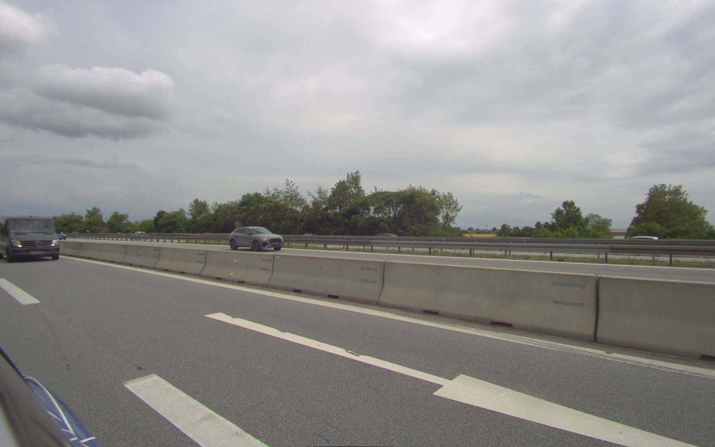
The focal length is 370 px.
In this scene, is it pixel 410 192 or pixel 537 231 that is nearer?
pixel 410 192

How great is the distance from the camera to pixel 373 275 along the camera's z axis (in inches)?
288

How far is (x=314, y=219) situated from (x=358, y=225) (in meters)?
12.7

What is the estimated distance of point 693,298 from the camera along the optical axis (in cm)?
424

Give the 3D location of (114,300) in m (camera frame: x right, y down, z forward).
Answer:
(-5.01, 1.61, 7.84)

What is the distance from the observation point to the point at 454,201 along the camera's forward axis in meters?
58.3

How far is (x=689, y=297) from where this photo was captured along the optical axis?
168 inches

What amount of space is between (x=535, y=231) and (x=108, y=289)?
78305mm

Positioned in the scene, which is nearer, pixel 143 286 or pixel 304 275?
pixel 304 275

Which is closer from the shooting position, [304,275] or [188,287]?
[304,275]

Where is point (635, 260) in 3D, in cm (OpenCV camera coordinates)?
(1111, 147, 1454)

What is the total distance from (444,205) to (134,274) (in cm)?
5005

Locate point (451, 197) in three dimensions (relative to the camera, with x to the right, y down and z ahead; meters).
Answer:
(15.45, -3.65, 57.61)

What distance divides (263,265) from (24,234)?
17.6m

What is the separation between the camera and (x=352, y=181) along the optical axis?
213 feet

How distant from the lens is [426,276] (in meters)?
6.53

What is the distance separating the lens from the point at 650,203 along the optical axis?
188 ft

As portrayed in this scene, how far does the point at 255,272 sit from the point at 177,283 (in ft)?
7.24

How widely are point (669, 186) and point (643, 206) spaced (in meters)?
4.49

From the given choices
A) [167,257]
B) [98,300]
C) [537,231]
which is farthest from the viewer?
[537,231]

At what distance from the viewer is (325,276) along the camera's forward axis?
816cm

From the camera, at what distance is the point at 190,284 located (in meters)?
10.3

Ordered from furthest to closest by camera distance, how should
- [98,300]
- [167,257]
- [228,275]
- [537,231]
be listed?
[537,231] > [167,257] > [228,275] > [98,300]
